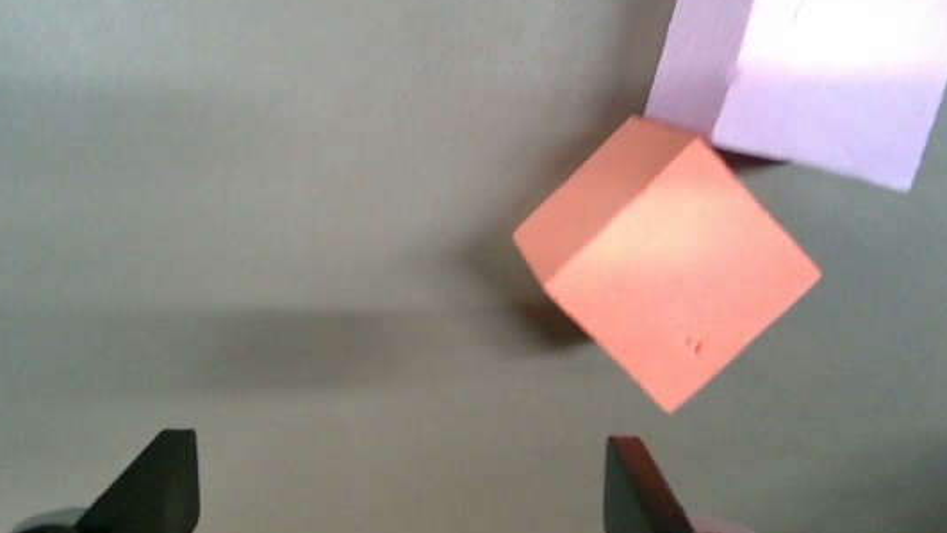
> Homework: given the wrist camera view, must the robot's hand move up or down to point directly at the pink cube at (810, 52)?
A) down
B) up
B
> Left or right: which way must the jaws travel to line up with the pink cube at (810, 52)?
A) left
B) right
B
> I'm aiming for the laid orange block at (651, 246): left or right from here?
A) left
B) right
B
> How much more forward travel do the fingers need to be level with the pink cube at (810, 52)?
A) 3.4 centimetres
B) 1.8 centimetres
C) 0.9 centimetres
A
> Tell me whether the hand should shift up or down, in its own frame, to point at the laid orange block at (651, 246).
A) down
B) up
B
